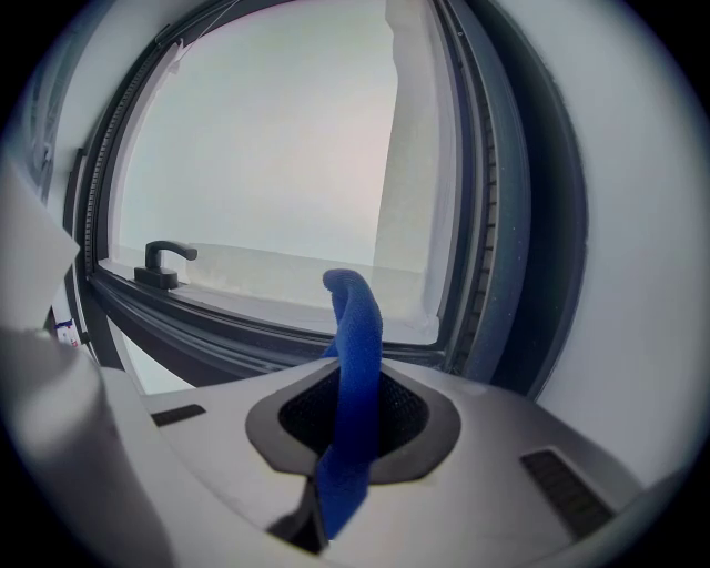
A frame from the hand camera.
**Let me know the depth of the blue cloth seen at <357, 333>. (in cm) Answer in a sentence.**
From the lens, the blue cloth seen at <357, 333> is about 8.7 cm away.

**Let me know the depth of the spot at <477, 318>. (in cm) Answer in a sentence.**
From the lens, the spot at <477, 318> is about 9.2 cm away.

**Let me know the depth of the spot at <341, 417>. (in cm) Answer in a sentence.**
From the lens, the spot at <341, 417> is about 7.6 cm away.

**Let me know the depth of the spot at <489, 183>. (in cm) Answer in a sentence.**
From the lens, the spot at <489, 183> is about 8.5 cm away.

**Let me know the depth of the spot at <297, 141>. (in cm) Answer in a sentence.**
From the lens, the spot at <297, 141> is about 14.6 cm away.

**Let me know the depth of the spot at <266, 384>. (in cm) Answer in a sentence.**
From the lens, the spot at <266, 384> is about 6.4 cm away.

